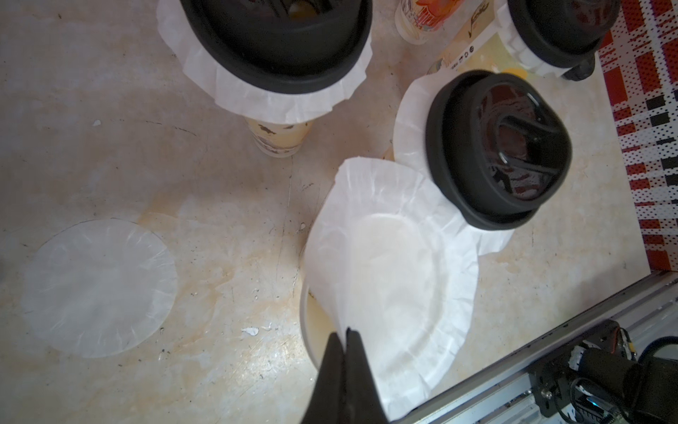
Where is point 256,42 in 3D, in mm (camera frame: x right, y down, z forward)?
(-35, -63, 96)

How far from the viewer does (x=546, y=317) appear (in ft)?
1.219

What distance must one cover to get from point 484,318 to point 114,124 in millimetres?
495

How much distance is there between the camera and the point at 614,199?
0.435 meters

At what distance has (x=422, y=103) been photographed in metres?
0.135

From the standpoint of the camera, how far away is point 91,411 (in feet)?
0.710

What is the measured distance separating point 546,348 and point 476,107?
1.395ft

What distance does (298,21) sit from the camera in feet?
0.314

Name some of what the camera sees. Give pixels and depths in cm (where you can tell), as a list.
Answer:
- thin whitish round paper sheet (388,264): 12.3 cm
- tall white printed paper cup (303,323)

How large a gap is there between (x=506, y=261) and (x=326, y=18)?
1.280 ft

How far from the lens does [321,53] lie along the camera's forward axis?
106 mm

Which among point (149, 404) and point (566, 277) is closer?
point (149, 404)

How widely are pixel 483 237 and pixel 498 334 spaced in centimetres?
28.9

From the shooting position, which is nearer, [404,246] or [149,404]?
[404,246]

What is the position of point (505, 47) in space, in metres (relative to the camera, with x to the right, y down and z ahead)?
(0.124, -0.116, 0.182)

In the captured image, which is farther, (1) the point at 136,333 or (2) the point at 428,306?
(1) the point at 136,333

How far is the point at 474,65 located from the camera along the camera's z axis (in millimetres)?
212

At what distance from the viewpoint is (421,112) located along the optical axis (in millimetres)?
133
